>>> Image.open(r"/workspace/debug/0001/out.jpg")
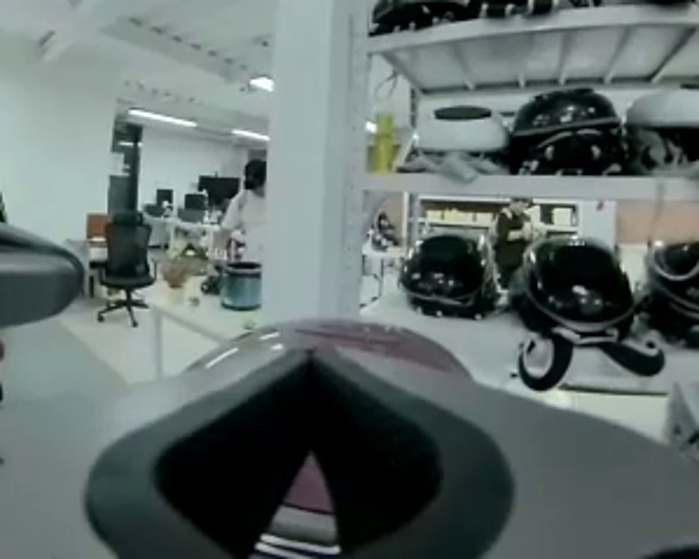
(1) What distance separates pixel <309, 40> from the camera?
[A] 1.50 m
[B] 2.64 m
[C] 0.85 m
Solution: C
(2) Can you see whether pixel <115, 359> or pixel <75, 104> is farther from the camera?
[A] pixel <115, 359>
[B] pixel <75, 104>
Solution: B
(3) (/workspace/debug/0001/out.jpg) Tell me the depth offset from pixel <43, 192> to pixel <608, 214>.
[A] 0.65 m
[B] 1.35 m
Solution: B
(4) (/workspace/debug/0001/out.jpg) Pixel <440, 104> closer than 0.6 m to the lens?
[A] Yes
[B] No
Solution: B
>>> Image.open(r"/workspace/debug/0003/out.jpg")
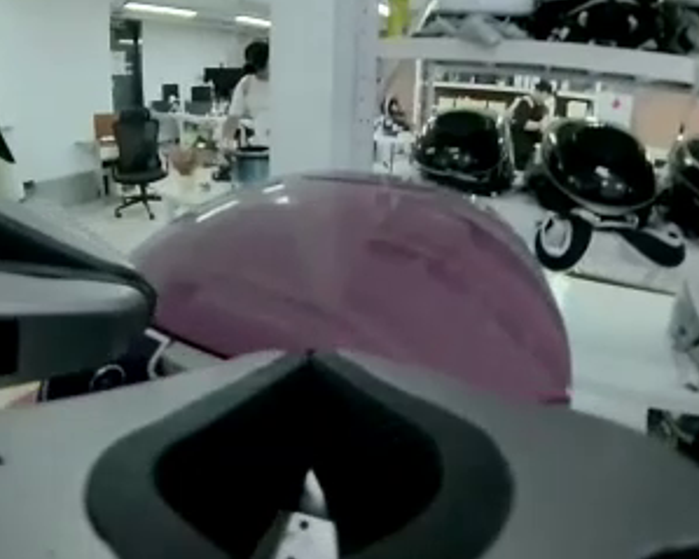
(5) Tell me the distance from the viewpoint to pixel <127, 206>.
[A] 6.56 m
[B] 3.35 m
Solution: B
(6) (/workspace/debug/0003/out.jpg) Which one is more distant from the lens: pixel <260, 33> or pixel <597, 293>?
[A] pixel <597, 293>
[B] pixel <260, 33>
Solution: B
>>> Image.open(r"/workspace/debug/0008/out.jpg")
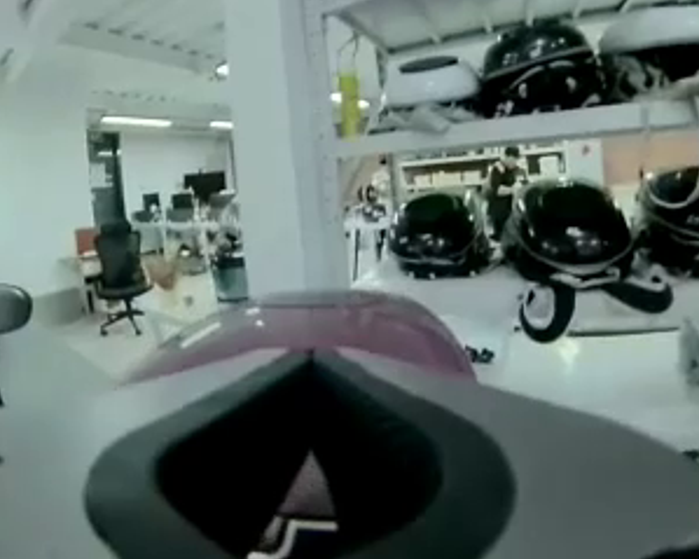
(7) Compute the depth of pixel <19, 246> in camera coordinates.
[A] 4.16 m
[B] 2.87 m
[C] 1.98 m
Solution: B
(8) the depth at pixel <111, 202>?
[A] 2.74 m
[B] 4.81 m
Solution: B
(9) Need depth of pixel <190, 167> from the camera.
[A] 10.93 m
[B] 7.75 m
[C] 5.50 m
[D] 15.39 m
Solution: C
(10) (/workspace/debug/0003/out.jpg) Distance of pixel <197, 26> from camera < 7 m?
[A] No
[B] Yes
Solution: B
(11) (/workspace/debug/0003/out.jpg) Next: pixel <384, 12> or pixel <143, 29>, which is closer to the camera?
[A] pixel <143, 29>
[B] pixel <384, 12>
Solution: B
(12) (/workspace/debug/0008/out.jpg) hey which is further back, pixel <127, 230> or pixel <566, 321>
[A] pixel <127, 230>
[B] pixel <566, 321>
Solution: A
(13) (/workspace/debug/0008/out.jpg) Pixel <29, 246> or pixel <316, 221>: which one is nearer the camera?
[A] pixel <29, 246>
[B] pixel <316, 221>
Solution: B
